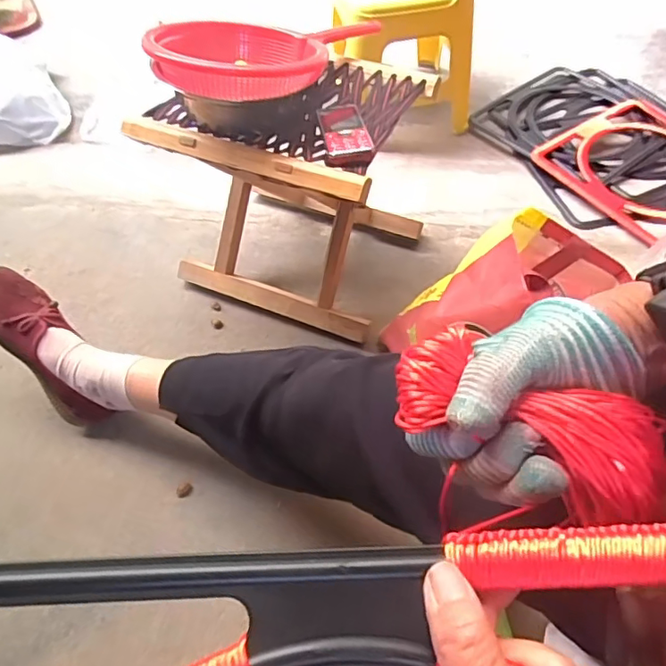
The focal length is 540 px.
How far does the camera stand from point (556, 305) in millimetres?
288

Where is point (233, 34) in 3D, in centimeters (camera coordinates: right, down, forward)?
(-13.4, -40.3, 73.4)

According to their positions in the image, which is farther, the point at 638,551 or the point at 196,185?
the point at 196,185

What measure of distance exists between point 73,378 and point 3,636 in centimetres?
31.1

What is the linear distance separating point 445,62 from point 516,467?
127.2cm

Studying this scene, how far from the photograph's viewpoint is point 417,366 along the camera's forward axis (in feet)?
0.88

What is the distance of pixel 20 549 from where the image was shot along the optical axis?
2.306ft

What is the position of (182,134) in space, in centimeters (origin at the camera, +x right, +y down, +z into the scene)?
(-18.9, -24.9, 68.2)

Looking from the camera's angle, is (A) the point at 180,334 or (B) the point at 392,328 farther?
(A) the point at 180,334

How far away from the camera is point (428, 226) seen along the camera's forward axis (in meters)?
1.01

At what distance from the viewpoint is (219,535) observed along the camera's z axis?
28.59 inches

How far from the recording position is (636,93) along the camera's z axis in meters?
1.24

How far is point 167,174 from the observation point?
1.10 meters

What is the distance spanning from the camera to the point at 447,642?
0.629ft

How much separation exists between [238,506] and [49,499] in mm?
254

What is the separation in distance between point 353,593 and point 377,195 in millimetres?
1042

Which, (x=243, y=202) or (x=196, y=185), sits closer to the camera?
(x=243, y=202)

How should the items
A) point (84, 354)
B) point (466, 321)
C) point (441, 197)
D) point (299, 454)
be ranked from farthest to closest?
1. point (441, 197)
2. point (84, 354)
3. point (466, 321)
4. point (299, 454)

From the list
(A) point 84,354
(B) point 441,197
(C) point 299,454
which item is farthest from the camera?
(B) point 441,197

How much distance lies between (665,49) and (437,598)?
153.3cm

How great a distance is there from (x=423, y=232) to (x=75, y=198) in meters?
0.69

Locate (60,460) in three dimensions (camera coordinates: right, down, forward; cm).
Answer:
(-37.8, 17.6, 75.3)

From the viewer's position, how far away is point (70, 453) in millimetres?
758
